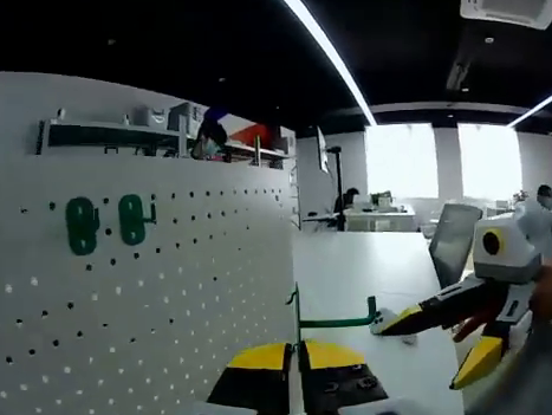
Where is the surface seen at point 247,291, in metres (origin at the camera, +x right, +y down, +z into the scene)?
(-0.043, 0.123, 0.353)

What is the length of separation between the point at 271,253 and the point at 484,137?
20.467ft

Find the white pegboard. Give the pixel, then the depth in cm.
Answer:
(136, 325), 19.1 cm

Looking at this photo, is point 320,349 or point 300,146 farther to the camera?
point 300,146

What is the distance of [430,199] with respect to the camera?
470.3 centimetres

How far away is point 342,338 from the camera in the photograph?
0.498m

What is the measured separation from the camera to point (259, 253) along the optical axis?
1.259 feet

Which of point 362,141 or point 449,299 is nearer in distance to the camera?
point 449,299

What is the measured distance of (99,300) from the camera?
16.2 centimetres

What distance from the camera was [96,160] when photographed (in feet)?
0.547

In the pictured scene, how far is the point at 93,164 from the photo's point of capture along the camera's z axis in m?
0.165

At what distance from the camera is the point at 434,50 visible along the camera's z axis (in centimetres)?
242.2

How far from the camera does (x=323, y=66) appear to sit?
315.5cm

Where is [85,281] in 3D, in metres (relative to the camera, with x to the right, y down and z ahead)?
(-0.156, 0.056, 0.153)

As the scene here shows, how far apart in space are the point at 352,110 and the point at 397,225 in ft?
9.066

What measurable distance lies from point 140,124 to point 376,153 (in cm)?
467.7

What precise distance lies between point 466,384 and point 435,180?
5.710 meters

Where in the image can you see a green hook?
(338,319)

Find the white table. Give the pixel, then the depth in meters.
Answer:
[365, 273], 0.938 meters

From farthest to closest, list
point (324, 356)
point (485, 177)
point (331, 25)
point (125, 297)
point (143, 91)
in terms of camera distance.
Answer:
point (485, 177) > point (143, 91) > point (331, 25) > point (125, 297) > point (324, 356)
